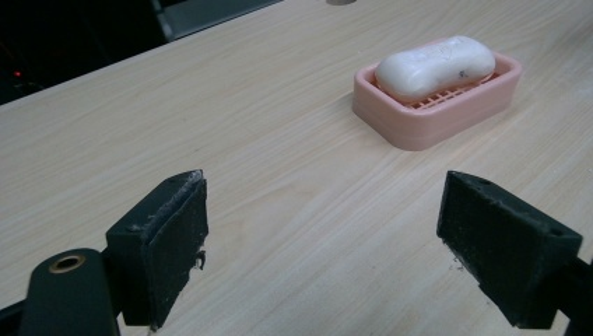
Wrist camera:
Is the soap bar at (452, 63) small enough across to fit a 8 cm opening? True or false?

true

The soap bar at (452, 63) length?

approx. 9.3 cm

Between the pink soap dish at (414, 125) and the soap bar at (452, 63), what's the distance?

approx. 6.2 cm

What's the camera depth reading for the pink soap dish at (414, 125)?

approx. 22.4 cm

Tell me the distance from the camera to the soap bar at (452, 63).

approx. 23.7 cm

